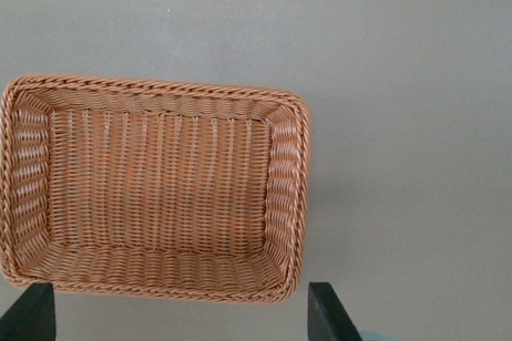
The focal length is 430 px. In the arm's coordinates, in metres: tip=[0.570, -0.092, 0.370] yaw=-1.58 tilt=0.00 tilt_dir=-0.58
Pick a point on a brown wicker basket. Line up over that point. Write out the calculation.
Brown wicker basket: at (147, 188)
Going straight down, the gripper lands at: (201, 154)
Error right in the picture ~ -0.068 m
Error up in the picture ~ -0.043 m
Picture right, in the arm's axes = (cos(yaw), sin(yaw)) = (cos(-1.58), sin(-1.58)) = (-0.009, -1.000)
Picture up, in the arm's axes = (-sin(yaw), cos(yaw)) = (1.000, -0.009)
Move = error right * picture right + error up * picture up = -0.068 * (-0.009, -1.000) + (-0.043) * (1.000, -0.009) = (-0.042, 0.068) m
Target = tip + move = (0.570, -0.092) + (-0.042, 0.068) = (0.528, -0.024) m
Distance to move = sqrt((-0.042)**2 + 0.068**2) = 0.080 m
Lined up before the move (within 0.02 m)? 0.080 >= 0.02, so no
